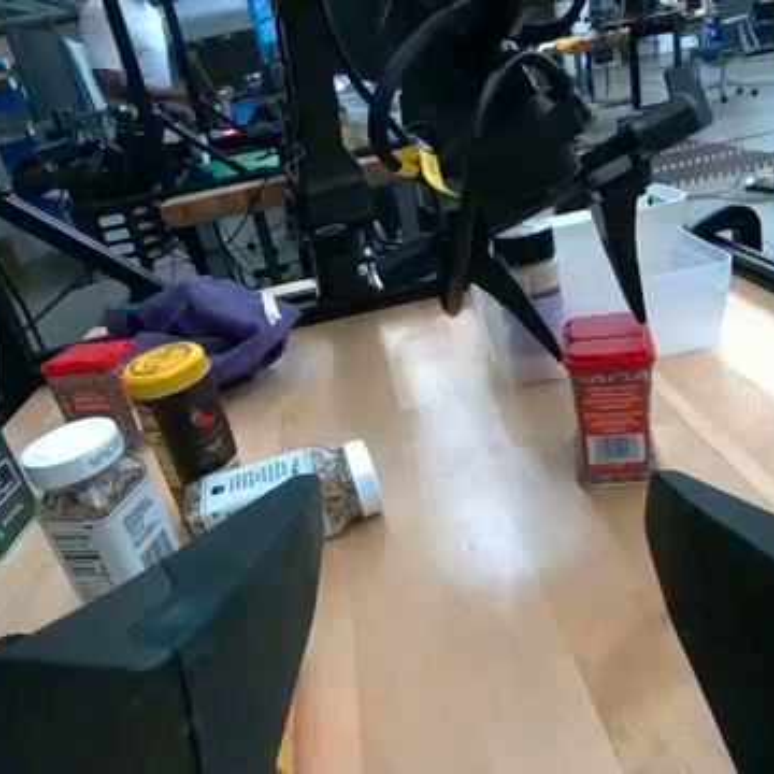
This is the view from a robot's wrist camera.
A gripper heading camera-left to come level with the jar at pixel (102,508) halts here. Which error is this, stopped short or overshot?
(1) stopped short
(2) overshot
=> (1) stopped short
Hand placement for shoving the jar away from the gripper: left or right side of it, from the camera's view?
(1) left
(2) right
=> (2) right
